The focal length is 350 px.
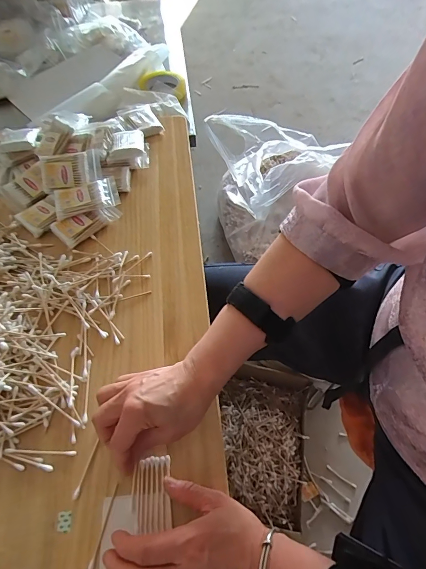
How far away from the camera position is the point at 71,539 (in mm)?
330

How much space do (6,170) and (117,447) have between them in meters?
0.495

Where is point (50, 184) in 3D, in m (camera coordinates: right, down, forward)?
(-0.256, -0.158, 0.547)

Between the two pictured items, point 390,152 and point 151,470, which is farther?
point 151,470

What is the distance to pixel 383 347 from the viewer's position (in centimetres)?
34.3

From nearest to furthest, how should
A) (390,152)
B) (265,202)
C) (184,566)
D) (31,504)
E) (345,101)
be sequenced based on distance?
(390,152) → (184,566) → (31,504) → (265,202) → (345,101)

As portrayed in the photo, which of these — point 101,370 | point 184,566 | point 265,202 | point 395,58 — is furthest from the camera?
point 395,58

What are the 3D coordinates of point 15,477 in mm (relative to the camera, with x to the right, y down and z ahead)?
(-201, 195, 354)

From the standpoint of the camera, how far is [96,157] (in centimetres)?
56.9

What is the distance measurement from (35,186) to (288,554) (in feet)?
1.897

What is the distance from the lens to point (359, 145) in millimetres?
283

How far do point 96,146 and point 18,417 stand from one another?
425 mm

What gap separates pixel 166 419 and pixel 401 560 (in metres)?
0.243

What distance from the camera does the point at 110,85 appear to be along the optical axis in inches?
30.72

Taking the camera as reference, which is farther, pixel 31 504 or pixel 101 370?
pixel 101 370

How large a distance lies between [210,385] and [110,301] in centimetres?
20.1

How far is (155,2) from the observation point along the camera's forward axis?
1090mm

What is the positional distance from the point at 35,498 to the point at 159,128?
1.952ft

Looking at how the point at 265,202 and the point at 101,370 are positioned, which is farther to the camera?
the point at 265,202

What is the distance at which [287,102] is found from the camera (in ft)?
4.866

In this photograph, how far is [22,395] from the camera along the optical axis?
39.0cm

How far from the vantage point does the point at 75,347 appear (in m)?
0.428

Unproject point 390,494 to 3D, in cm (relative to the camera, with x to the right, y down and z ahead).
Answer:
(17.7, 20.9, 34.6)
